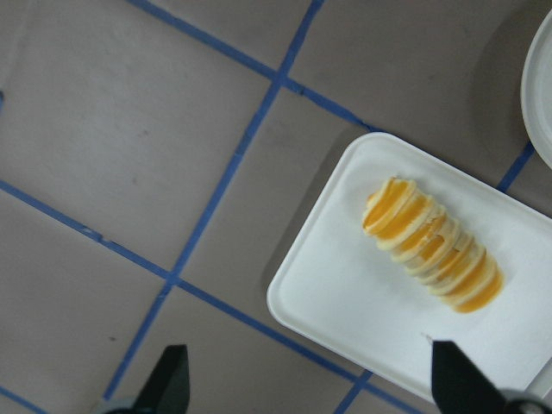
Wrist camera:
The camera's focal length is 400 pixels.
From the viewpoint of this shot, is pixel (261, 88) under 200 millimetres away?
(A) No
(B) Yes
(A)
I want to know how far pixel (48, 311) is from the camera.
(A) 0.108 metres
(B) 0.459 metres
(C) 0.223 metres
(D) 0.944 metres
(B)
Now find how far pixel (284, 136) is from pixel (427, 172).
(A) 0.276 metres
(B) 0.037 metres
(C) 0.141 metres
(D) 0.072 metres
(C)
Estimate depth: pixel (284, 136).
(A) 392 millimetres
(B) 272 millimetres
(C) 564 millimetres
(A)
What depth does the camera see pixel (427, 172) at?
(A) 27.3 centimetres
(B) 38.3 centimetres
(B)
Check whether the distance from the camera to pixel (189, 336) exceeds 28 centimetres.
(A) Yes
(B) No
(A)
